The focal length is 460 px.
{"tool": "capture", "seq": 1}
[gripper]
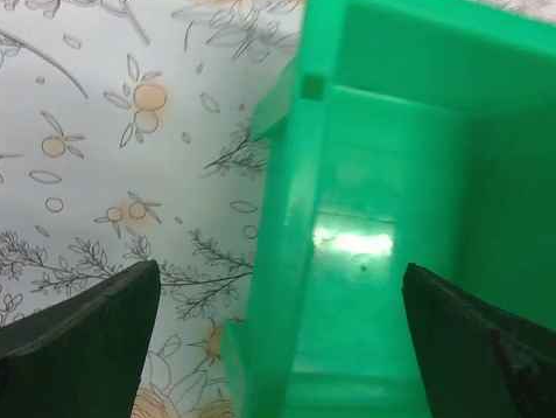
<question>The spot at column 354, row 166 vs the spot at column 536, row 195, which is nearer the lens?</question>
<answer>spot at column 536, row 195</answer>
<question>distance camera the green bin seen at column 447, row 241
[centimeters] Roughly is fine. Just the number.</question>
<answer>22</answer>
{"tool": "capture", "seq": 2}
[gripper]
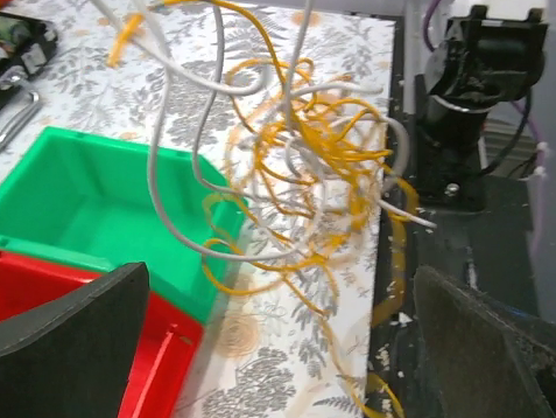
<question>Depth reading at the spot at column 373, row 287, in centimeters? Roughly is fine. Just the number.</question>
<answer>39</answer>
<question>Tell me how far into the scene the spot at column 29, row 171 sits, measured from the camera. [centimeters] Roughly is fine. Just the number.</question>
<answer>37</answer>
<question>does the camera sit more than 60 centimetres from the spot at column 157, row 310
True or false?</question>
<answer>False.</answer>
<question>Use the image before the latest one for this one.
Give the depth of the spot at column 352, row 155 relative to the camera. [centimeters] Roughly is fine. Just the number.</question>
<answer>21</answer>
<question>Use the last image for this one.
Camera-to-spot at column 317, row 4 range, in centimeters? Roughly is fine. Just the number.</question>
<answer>71</answer>
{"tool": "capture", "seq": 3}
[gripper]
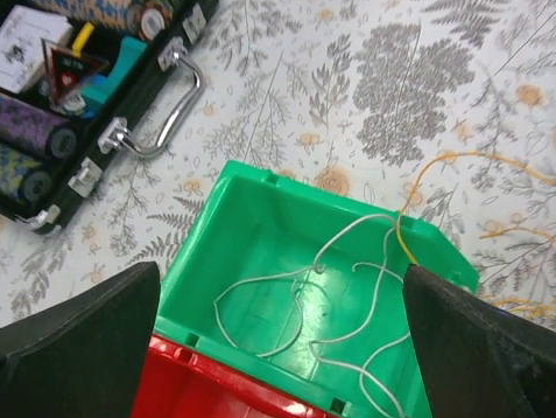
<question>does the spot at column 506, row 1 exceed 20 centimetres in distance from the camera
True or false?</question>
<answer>True.</answer>
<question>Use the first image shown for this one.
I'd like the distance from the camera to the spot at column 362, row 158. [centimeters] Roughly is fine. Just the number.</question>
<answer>21</answer>
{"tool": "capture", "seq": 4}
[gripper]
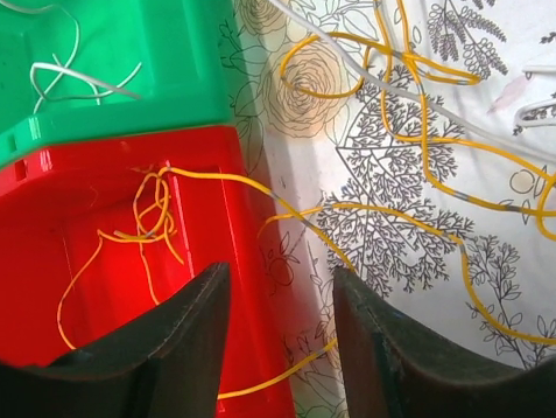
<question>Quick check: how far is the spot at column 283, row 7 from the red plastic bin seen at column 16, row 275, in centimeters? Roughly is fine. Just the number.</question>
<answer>20</answer>
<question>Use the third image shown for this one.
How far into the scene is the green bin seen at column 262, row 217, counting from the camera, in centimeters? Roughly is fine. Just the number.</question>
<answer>35</answer>
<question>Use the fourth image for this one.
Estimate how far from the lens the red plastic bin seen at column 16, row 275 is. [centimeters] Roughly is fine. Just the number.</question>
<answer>26</answer>
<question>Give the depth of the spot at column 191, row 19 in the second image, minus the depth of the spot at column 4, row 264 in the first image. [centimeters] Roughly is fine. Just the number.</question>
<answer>46</answer>
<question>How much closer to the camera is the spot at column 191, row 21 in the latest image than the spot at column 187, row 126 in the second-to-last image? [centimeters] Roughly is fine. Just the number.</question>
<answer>25</answer>
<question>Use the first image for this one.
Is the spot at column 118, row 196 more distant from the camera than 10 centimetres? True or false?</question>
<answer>True.</answer>
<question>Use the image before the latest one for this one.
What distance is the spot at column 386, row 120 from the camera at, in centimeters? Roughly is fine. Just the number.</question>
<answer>40</answer>
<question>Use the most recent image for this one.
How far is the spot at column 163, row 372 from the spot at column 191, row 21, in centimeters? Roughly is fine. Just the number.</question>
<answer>14</answer>
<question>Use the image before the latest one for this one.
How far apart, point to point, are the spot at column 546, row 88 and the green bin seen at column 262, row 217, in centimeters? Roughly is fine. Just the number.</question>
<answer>27</answer>
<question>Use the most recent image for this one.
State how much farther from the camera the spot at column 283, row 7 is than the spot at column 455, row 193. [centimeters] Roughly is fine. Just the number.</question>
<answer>3</answer>
